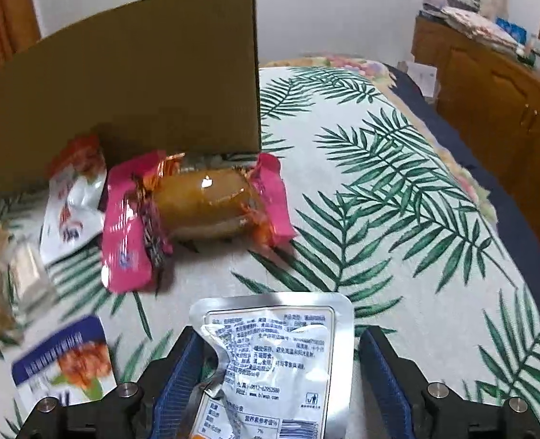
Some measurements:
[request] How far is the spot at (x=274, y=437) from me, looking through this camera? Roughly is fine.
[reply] 9 centimetres
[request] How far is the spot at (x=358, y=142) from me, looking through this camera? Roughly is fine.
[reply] 22 centimetres
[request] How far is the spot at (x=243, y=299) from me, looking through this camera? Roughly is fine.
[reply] 13 centimetres
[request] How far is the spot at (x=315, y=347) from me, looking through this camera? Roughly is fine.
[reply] 11 centimetres
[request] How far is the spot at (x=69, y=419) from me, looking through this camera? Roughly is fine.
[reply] 6 centimetres
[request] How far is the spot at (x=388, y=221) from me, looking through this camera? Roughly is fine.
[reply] 17 centimetres
